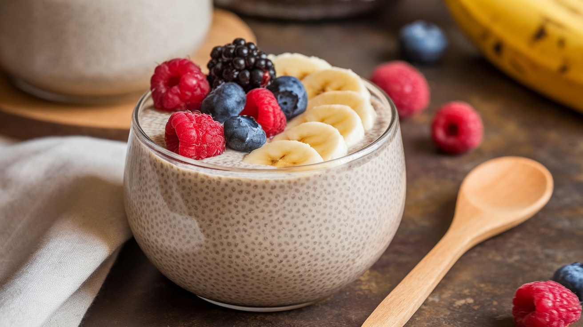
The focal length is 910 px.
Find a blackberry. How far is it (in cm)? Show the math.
Position in the image: (240, 65)
Opposite edges: (209, 61), (274, 70)
Size in the image = √((274 - 209)² + (70 - 61)²) = 66 px
Actual size ≈ 2.6 cm
Depth = focal length · actual size / size in the image = 910 · 2.6 / 66 = 35.8 cm
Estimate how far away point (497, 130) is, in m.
0.517
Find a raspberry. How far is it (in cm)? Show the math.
Position in the image: (194, 135)
Opposite edges: (166, 127), (224, 143)
Size in the image = √((224 - 166)² + (143 - 127)²) = 60 px
Actual size ≈ 2.1 cm
Depth = focal length · actual size / size in the image = 910 · 2.1 / 60 = 31.9 cm
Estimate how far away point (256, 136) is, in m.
0.329
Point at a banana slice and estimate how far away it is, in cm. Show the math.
Position in the image: (283, 154)
Opposite edges: (243, 158), (319, 154)
Size in the image = √((319 - 243)² + (158 - 154)²) = 76 px
Actual size ≈ 2.7 cm
Depth = focal length · actual size / size in the image = 910 · 2.7 / 76 = 32.3 cm
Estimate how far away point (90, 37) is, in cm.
44.8
